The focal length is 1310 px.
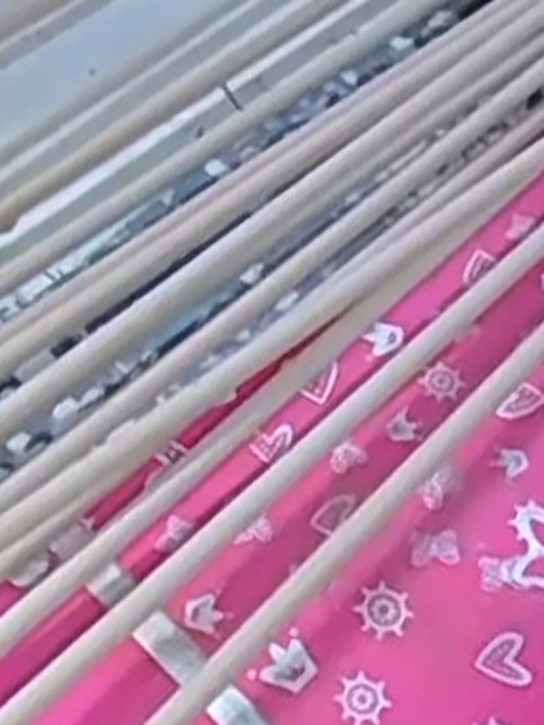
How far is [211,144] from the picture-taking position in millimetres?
578

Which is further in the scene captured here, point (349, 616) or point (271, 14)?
point (271, 14)

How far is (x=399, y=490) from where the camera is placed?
47.9 centimetres

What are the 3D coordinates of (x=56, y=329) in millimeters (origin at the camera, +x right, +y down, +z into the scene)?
(-86, -13, 522)

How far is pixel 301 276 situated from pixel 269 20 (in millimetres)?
158

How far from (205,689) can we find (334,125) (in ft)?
0.818

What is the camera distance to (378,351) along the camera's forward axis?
0.525 m

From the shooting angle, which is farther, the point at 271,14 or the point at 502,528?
the point at 271,14

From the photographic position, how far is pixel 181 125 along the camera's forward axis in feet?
1.925

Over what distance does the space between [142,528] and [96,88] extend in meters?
0.230

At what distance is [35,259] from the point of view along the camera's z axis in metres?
0.540

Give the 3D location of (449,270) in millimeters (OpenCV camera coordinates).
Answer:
(73, -38, 543)

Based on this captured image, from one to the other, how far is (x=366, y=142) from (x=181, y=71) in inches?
3.98

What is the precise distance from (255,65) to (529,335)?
0.620 ft

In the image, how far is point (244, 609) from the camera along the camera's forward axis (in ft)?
1.503

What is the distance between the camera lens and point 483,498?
482 mm

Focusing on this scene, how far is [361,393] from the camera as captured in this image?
50.0 centimetres

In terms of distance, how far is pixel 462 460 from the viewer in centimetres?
48.9

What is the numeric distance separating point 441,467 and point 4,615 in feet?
0.534

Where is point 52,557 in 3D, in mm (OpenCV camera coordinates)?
(-77, 68, 466)
